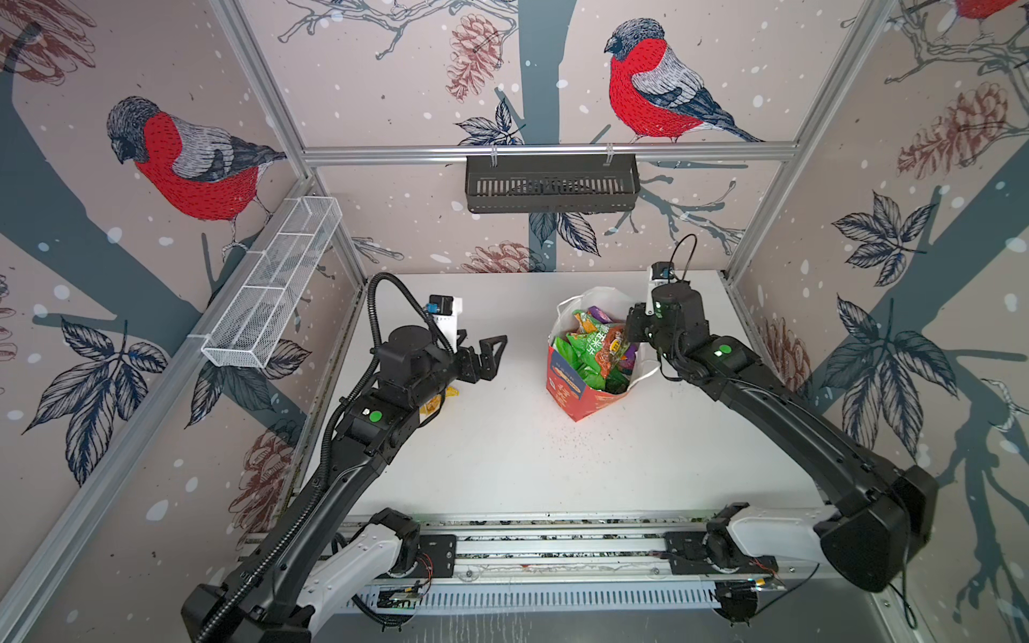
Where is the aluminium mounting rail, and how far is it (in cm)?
(609, 550), 75.8 cm
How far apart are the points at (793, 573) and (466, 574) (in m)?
0.610
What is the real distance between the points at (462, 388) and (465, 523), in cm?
30.2
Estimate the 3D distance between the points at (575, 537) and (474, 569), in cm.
20.3
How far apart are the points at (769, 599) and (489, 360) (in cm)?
66.8
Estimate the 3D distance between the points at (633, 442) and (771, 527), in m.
0.355
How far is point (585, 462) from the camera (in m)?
0.866
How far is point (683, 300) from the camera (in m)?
0.548
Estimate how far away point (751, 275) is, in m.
1.204
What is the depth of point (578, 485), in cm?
83.7
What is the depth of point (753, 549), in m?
0.614
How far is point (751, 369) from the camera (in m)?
0.517
